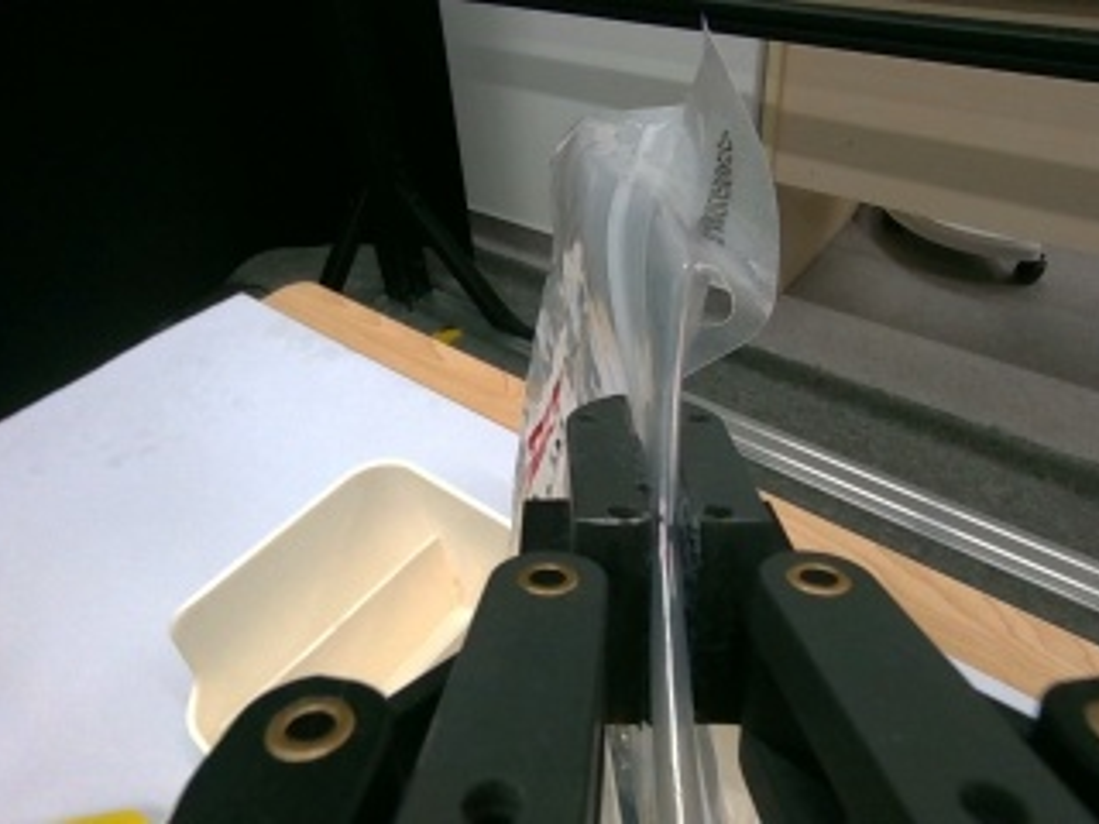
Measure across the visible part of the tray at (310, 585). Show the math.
True size ≈ 15.1 cm
Edge pixels: (189, 729), (472, 505)
Size in pixels = sqrt((472 - 189)^2 + (729 - 505)^2) = 361 px
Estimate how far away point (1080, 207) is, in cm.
112.1
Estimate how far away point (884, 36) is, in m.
0.839
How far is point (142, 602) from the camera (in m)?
0.426
